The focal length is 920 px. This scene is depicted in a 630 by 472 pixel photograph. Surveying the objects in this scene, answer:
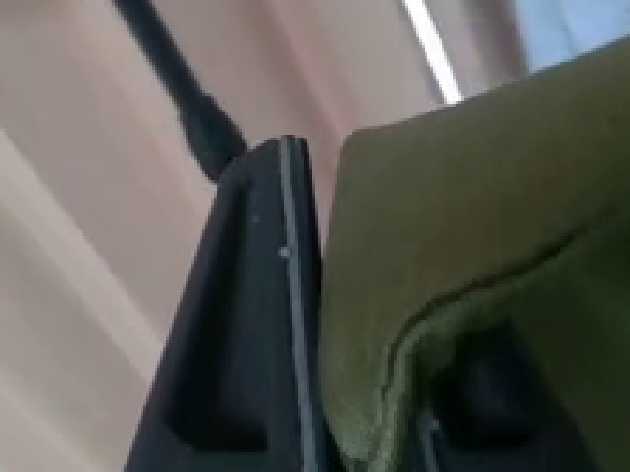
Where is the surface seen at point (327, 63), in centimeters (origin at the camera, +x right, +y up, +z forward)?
(1.1, 15.0, 79.4)

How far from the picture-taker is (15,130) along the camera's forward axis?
2.771 feet

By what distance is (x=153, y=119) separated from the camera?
2.738ft

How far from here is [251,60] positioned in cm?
79.7

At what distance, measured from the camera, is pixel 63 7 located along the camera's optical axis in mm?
746

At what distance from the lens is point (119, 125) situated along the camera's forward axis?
84.3 centimetres

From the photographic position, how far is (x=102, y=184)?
0.895 metres

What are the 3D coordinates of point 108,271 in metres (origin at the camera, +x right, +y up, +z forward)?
(-0.223, -0.037, 0.980)

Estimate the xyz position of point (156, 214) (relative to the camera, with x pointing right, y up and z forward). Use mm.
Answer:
(-161, 22, 925)

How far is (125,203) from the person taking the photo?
2.999ft

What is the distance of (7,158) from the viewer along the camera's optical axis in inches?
34.24

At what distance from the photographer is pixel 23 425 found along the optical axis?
47.22 inches
